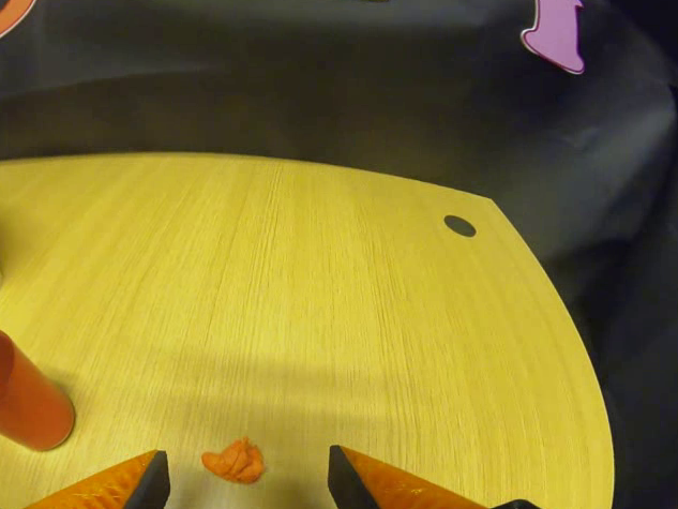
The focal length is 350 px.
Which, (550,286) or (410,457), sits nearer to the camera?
(410,457)

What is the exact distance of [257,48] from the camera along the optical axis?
0.408 meters

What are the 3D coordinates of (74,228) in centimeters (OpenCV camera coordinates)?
(-31.1, -4.9, 32.5)

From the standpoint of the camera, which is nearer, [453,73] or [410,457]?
[410,457]

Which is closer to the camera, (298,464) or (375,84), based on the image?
(298,464)

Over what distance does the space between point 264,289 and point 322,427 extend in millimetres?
160

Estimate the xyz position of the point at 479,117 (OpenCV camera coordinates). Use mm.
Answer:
(251, -267, 511)

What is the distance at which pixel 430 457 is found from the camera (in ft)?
0.705

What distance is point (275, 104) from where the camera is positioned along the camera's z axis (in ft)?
1.609

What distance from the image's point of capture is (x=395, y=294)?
1.186 feet

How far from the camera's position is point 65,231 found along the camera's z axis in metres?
0.318

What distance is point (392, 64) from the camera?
0.442 metres

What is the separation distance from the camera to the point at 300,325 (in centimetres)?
29.7

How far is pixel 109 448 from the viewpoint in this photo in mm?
157

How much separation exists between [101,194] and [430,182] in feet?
1.842

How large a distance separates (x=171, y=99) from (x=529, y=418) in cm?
66.0

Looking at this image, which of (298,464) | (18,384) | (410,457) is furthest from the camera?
(410,457)

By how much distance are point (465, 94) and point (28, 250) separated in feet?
2.179

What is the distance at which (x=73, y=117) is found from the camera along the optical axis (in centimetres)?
42.4

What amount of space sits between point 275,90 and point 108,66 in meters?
0.269

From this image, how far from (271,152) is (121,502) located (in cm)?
58.4

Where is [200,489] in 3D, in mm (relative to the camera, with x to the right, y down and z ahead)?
(-79, 167, 157)

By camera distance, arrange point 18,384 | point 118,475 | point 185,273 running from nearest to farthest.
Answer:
point 118,475 < point 18,384 < point 185,273
